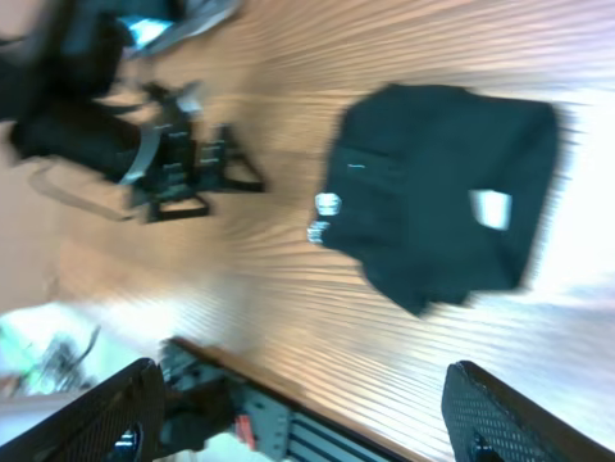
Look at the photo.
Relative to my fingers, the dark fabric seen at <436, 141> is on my right.
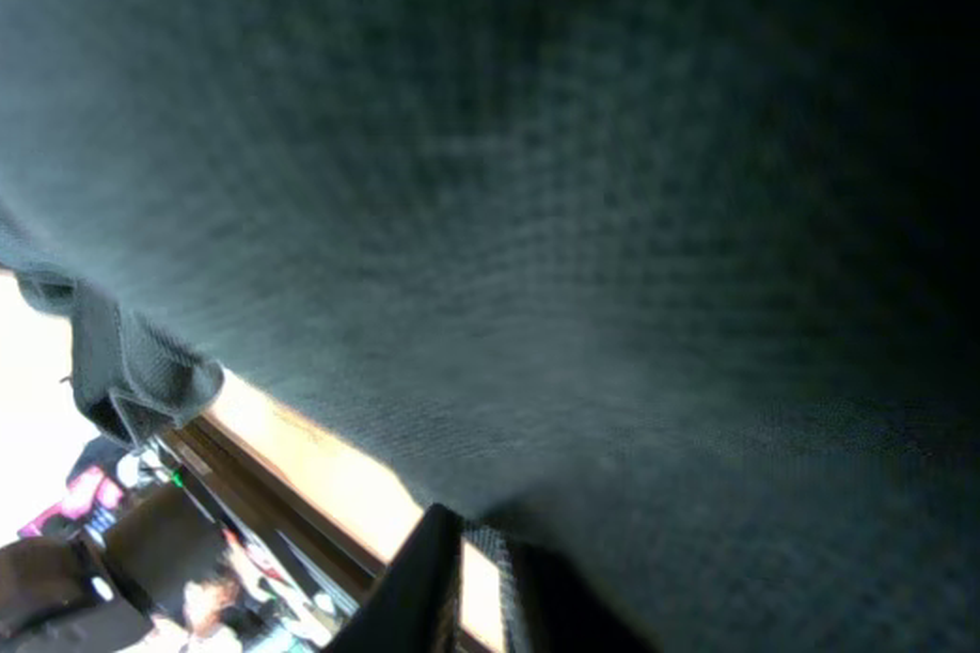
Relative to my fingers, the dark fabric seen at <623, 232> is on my right.
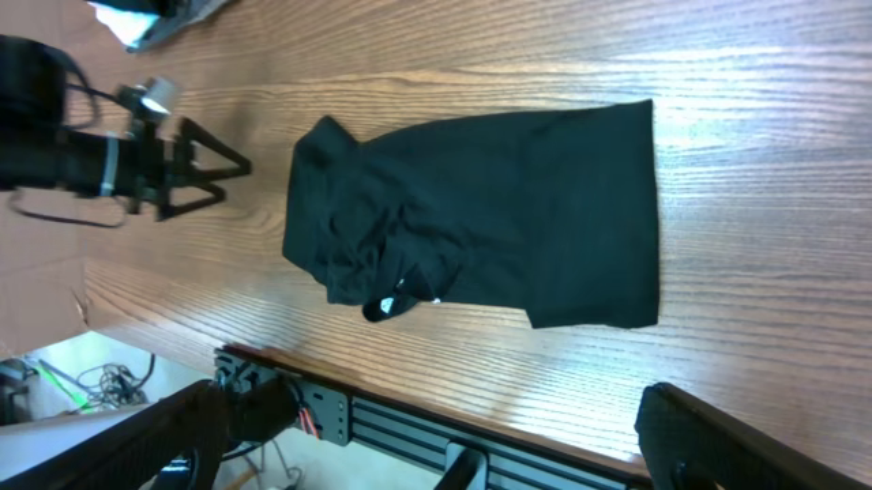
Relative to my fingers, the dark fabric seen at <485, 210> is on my right.
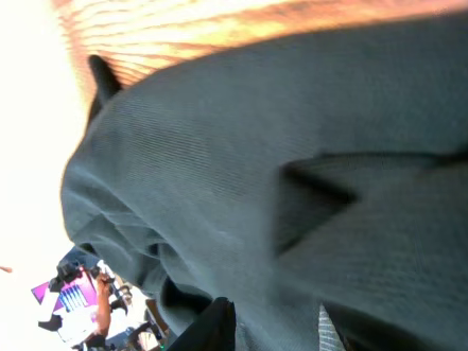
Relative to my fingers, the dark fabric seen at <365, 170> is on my right.
